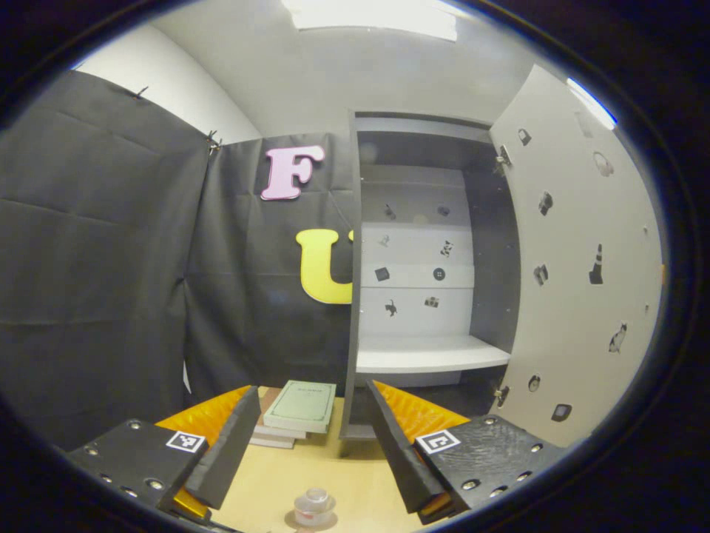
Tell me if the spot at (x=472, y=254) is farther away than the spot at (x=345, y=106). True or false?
false
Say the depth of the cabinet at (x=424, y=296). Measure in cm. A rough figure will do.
72 cm
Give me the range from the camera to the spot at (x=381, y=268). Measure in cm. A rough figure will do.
74 cm
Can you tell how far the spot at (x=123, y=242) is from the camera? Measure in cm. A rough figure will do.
56 cm
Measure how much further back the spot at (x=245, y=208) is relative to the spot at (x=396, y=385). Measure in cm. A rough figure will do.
27 cm
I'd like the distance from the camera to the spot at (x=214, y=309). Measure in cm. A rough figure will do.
89 cm
